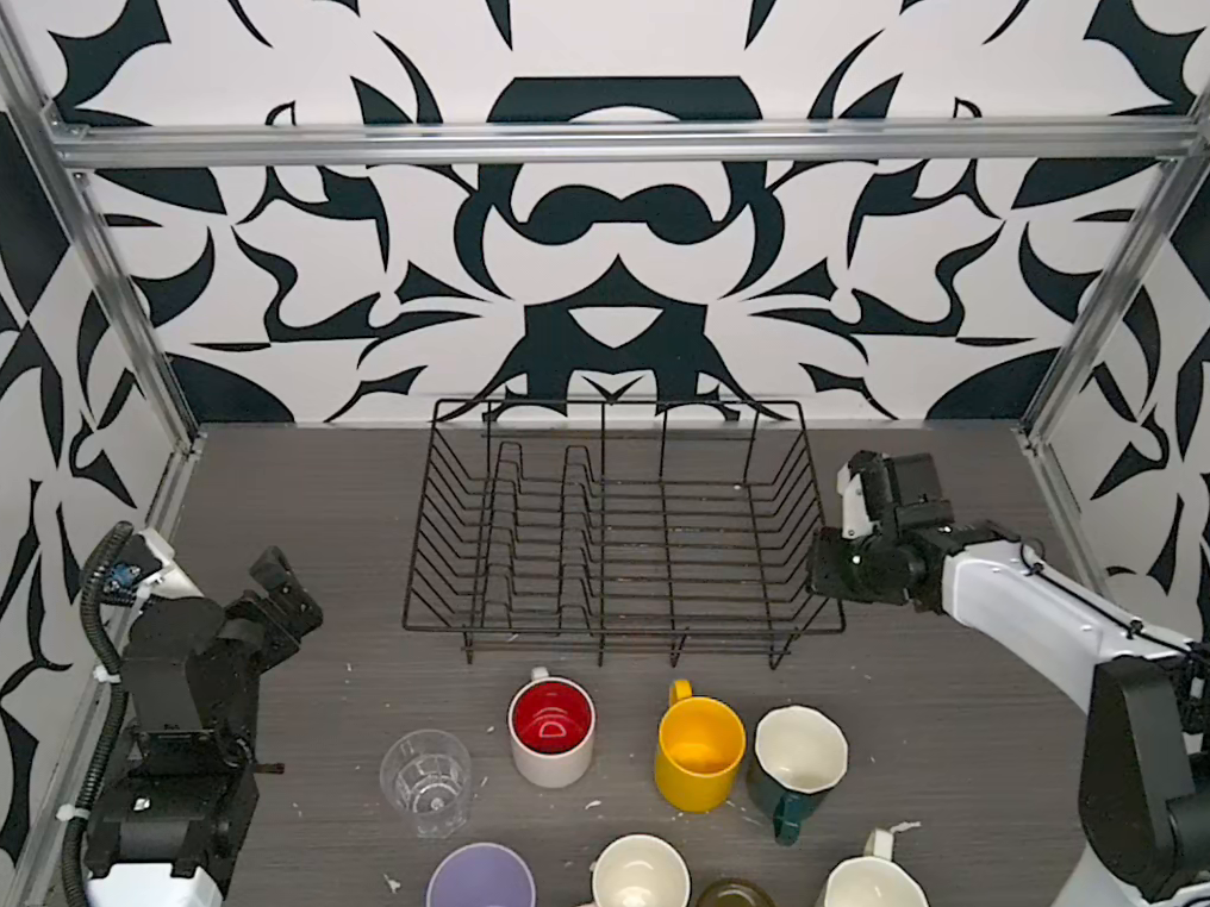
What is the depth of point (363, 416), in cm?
126.4
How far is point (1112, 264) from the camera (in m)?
1.07
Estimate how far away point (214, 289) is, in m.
1.11
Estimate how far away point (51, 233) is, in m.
1.01
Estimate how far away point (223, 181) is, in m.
1.01
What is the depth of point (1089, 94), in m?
0.94
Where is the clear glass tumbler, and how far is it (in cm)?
(425, 779), 91.0 cm
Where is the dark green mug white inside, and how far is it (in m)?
(803, 749), 0.854 m
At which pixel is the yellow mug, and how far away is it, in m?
(700, 745), 0.914 m
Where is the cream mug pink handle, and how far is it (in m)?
(640, 884), 0.838 m
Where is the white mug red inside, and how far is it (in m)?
(550, 720), 0.937 m
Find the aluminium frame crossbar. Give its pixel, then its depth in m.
(67, 145), 0.948 m
